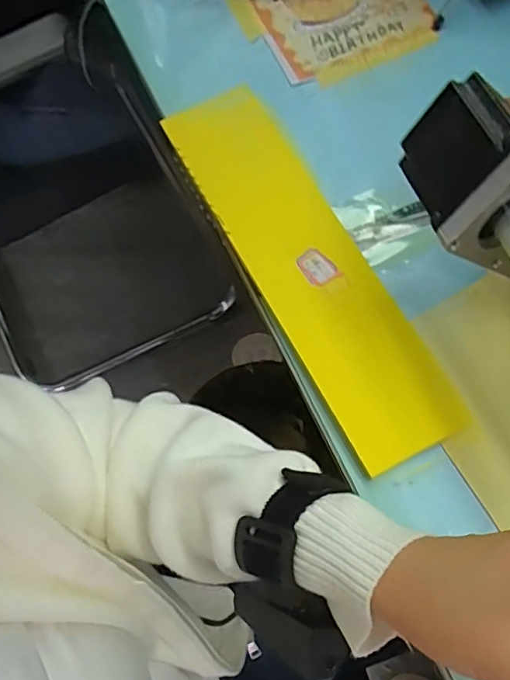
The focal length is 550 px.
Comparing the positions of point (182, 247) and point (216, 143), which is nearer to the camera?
point (216, 143)

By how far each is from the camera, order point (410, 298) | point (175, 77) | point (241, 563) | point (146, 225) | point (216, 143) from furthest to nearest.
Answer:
1. point (146, 225)
2. point (175, 77)
3. point (216, 143)
4. point (410, 298)
5. point (241, 563)

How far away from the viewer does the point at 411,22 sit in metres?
0.567

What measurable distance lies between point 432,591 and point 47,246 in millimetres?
1297

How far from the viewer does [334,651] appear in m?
0.243

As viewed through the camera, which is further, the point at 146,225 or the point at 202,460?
the point at 146,225

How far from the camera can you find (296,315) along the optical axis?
0.428 m

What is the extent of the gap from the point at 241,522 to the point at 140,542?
0.089 m

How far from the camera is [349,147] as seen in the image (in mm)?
586

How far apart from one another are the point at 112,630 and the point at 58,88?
75.3cm

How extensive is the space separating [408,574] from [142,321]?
1.309 metres

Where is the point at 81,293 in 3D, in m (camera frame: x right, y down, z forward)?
(-0.389, -0.075, 1.424)

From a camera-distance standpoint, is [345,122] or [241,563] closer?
[241,563]

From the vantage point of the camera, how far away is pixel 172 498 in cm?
28.4

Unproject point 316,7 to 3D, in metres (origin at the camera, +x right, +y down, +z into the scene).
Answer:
(0.066, -0.290, 0.596)

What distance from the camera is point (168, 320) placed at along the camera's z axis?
146.1 cm

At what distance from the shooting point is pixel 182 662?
35.6 centimetres

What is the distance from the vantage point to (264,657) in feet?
1.507

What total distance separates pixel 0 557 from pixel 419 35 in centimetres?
54.9

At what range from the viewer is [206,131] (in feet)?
1.758

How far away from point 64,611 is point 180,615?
10.0 cm

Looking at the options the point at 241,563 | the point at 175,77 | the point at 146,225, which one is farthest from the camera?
the point at 146,225

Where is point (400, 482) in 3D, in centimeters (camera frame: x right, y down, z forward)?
(9.8, 9.7, 34.5)
